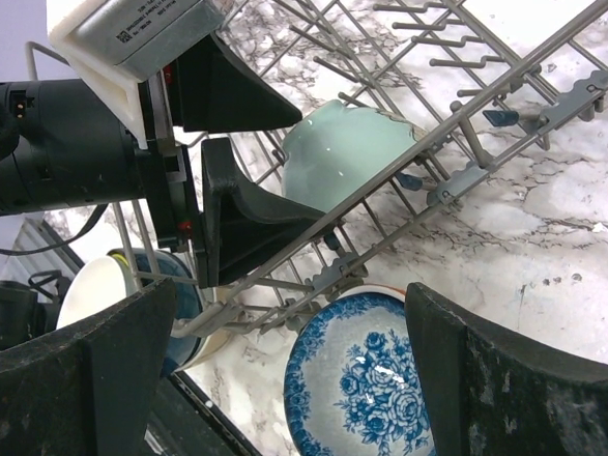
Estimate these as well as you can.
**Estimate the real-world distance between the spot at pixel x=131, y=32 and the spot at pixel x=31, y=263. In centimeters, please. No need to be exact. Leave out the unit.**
72

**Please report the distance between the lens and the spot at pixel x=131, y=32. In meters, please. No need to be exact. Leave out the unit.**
0.12

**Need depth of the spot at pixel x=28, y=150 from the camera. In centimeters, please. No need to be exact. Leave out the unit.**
16

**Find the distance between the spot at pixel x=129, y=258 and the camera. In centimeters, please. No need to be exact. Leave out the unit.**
33

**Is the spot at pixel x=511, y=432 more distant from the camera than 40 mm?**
yes

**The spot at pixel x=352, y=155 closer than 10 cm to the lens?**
no

